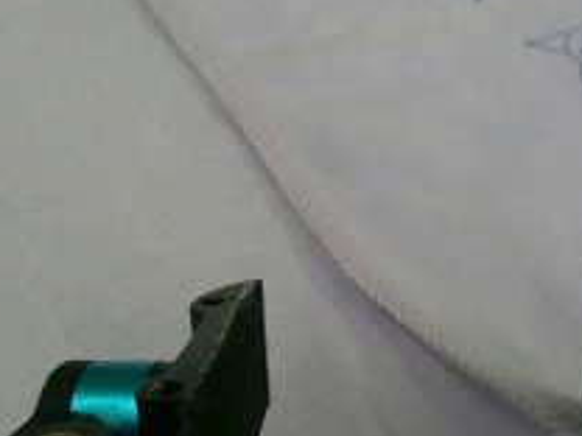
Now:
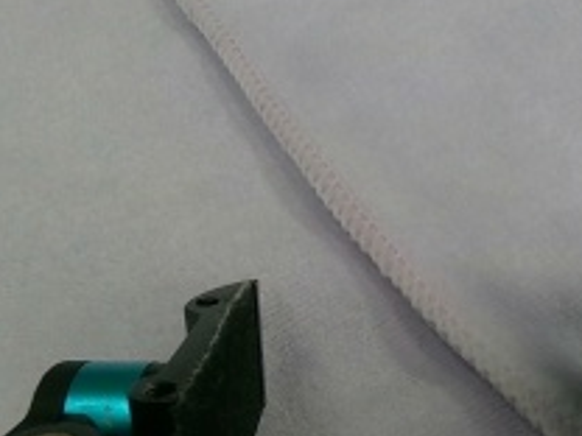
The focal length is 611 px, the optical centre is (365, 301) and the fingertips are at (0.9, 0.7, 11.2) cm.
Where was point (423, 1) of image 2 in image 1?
[433, 98]
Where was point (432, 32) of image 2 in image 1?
[440, 126]
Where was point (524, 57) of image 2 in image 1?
[521, 148]
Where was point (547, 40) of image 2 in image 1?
[540, 133]
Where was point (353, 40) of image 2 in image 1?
[372, 133]
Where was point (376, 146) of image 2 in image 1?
[390, 226]
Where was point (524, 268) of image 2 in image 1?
[519, 338]
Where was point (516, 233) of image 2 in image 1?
[510, 306]
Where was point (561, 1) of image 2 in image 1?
[554, 97]
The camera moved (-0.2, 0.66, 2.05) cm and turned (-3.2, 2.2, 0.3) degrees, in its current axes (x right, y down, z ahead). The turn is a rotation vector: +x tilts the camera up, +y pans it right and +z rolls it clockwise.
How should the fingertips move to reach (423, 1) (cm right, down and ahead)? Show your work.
In image 1: (433, 98)
Lens distortion: small
Without the rotation = (433, 98) rotated by (3.2, -2.2, -0.3) degrees = (409, 60)
Parallax in y = 60 − 1 = 59 px
Pixels from centre = 60 − 301 = -241 px
Depth = (focal length × move down − pixels from centre × move ahead) / parallax = (611 × 0.66 − (-241) × 2.05) / 59 = (403.26 − (-494.05)) / 59 = 897.31 / 59 = 15.2 cm
Right of the camera = (x − centre x) × depth / focal length = (423 − 365) × 15.2 / 611 = 1.4 cm
Down from the camera = (y − centre y) × depth / focal length = (1 − 301) × 15.2 / 611 = -7.5 cm
From the fingertips = (right, down, depth) − fingertips = (1.4, -7.5, 15.2) − (0.9, 0.7, 11.2) = (0.5, -8.2, 4.0) cm
Between the fingers? no
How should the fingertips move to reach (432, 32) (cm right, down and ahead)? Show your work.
In image 1: (440, 126)
Lens distortion: small
Without the rotation = (440, 126) rotated by (3.2, -2.2, -0.3) degrees = (416, 89)
Parallax in y = 89 − 32 = 57 px
Pixels from centre = 89 − 301 = -212 px
Depth = (focal length × move down − pixels from centre × move ahead) / parallax = (611 × 0.66 − (-212) × 2.05) / 57 = (403.26 − (-434.6)) / 57 = 837.86 / 57 = 14.7 cm
Right of the camera = (x − centre x) × depth / focal length = (432 − 365) × 14.7 / 611 = 1.6 cm
Down from the camera = (y − centre y) × depth / focal length = (32 − 301) × 14.7 / 611 = -6.5 cm
From the fingertips = (right, down, depth) − fingertips = (1.6, -6.5, 14.7) − (0.9, 0.7, 11.2) = (0.7, -7.2, 3.5) cm
Between the fingers? no
